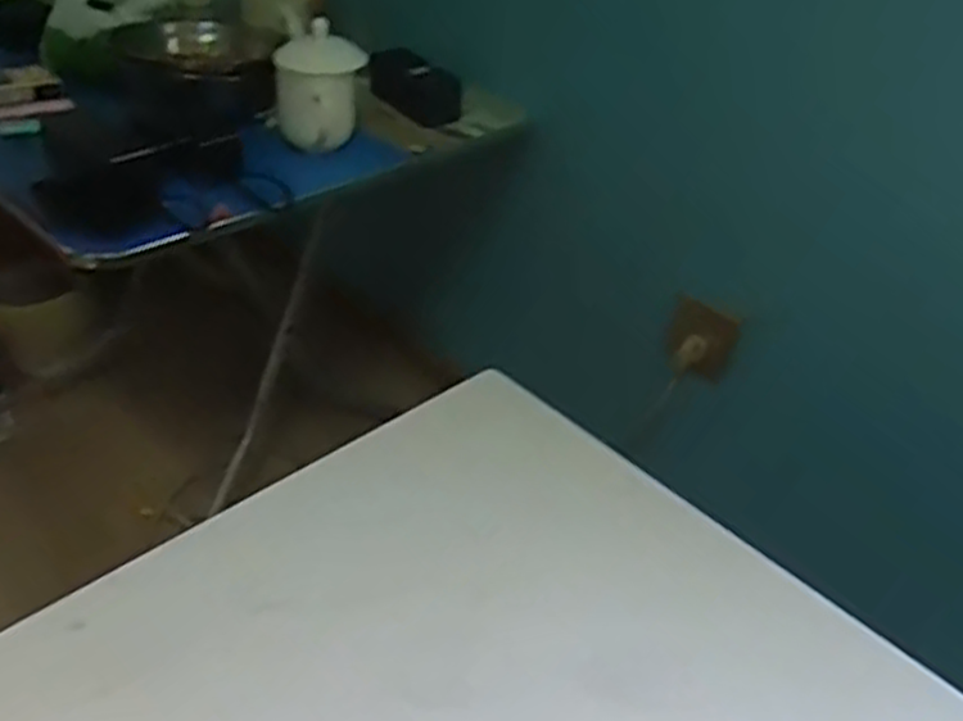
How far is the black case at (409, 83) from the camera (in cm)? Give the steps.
Endpoints: (368, 62), (461, 112)
True size: about 12.6 cm
Size in the image = sqrt((461 - 368)^2 + (112 - 62)^2) = 106 px
Focal length: about 930 px
Depth = focal length * true size / size in the image = 930 * 12.6 / 106 = 110.5 cm
